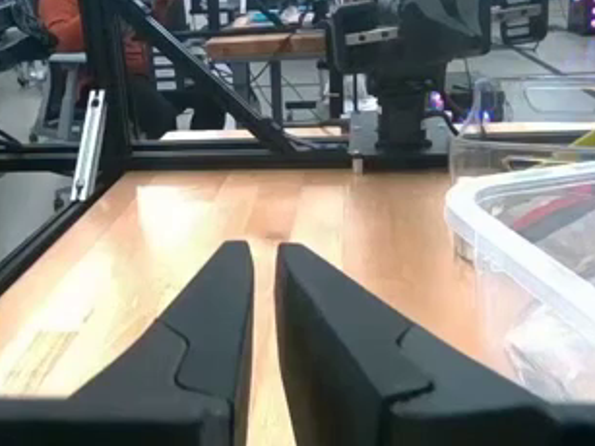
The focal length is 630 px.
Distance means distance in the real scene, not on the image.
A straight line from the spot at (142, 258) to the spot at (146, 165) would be 301 mm long.
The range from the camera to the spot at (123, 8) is 756 mm.
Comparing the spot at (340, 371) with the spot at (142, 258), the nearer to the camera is the spot at (340, 371).
